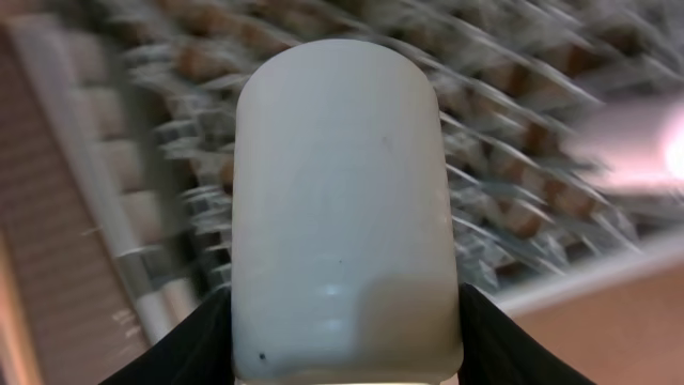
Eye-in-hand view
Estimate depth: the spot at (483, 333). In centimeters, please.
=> It's roughly 7.5 centimeters from the lens.
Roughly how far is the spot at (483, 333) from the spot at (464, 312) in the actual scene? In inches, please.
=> Estimated: 0.5 inches.
